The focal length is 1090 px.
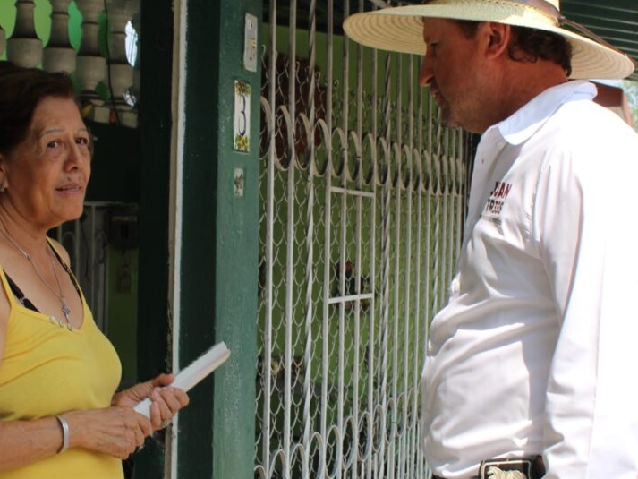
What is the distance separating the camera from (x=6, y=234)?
2.18 m

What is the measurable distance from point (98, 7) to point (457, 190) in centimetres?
261

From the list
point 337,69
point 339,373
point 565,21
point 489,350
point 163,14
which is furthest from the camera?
point 337,69

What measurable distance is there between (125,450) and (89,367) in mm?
187

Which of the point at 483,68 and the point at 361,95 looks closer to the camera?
the point at 483,68

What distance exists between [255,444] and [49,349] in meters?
1.32

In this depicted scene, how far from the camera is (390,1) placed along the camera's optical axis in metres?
4.72

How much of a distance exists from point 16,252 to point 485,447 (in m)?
0.99

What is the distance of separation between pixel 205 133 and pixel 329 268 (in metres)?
1.11

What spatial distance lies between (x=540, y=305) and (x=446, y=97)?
0.50m

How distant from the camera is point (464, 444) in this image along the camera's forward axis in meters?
1.99

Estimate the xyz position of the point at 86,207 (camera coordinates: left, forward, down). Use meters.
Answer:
(0.97, 4.51, -0.14)

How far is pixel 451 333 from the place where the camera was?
2046mm

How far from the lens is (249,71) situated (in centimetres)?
313

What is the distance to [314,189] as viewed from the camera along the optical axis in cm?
388

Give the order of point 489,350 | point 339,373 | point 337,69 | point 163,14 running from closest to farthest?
point 489,350, point 163,14, point 339,373, point 337,69

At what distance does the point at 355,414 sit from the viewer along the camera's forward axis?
4317 millimetres

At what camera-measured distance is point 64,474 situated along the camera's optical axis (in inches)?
83.3

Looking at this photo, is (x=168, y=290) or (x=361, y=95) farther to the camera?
(x=361, y=95)

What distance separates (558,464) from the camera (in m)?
1.78

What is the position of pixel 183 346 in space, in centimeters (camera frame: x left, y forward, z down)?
(37, 298, 29)

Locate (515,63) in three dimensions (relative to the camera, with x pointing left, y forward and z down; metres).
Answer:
(-0.39, 2.19, -0.35)

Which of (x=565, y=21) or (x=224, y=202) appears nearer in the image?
(x=565, y=21)
